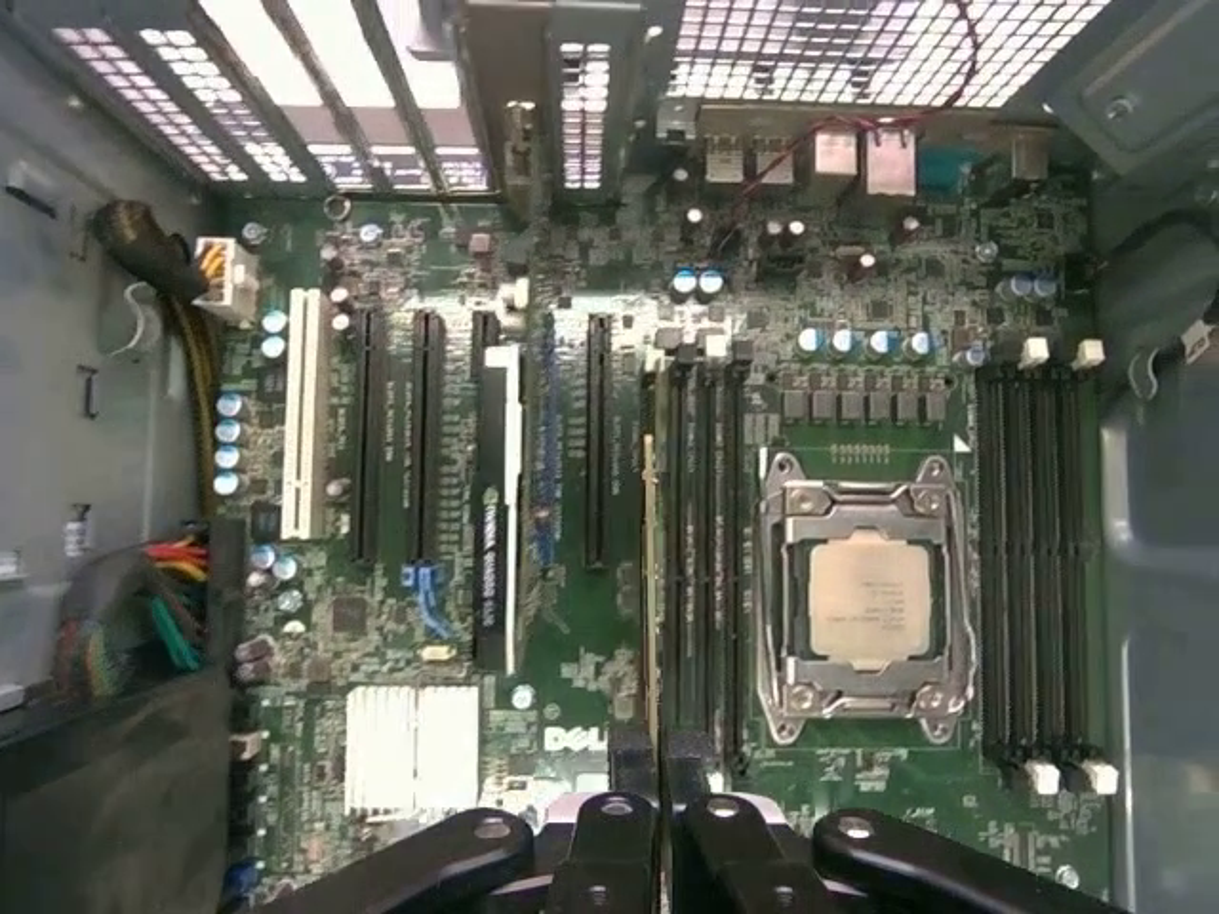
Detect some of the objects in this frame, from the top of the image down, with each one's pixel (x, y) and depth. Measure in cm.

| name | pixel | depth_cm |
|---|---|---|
| white metal heatsink | [818, 52] | 21.7 |
| black RAM slot | [486, 326] | 26.8 |
| black RAM slot | [429, 330] | 26.4 |
| black RAM slot | [599, 337] | 26.6 |
| black RAM slot | [372, 353] | 26.4 |
| black RAM slot | [991, 440] | 27.4 |
| black RAM slot | [1019, 452] | 27.4 |
| black RAM slot | [705, 456] | 27.0 |
| green computer motherboard | [505, 480] | 20.0 |
| black RAM slot | [732, 494] | 26.8 |
| white expansion slot | [303, 505] | 25.2 |
| black RAM slot | [1046, 524] | 27.3 |
| black RAM slot | [1075, 555] | 27.2 |
| multicolored wire bundle | [183, 562] | 23.2 |
| black RAM slot | [675, 644] | 26.6 |
| white metal heatsink | [410, 751] | 25.3 |

